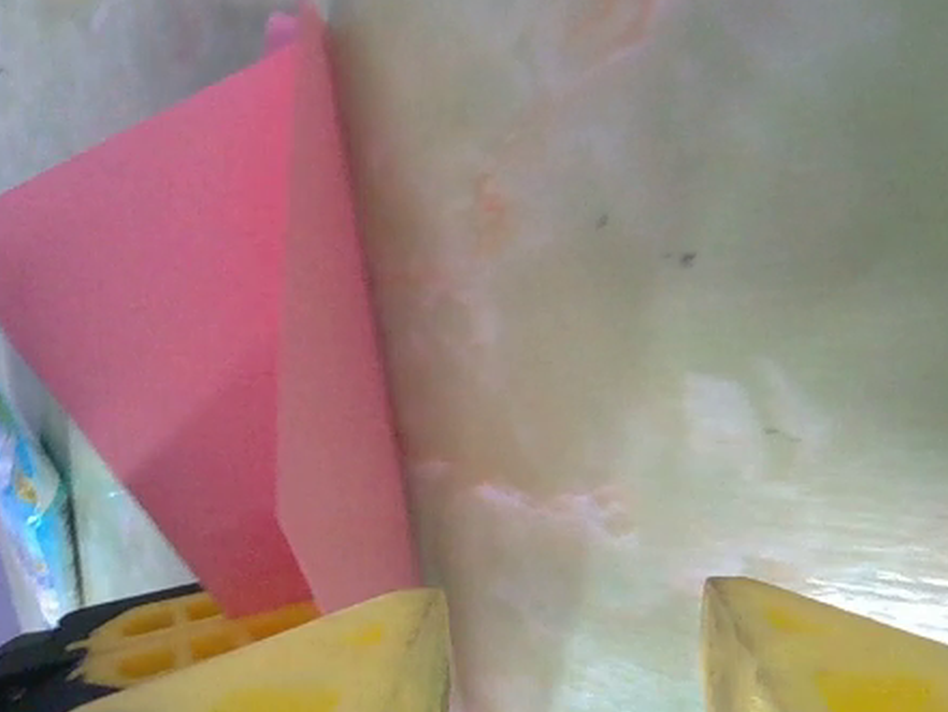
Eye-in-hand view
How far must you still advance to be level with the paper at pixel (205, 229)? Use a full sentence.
The paper at pixel (205, 229) lies ahead of the gripper tips, along the gripper axis, by 103 millimetres.
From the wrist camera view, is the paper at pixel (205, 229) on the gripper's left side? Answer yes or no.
Yes
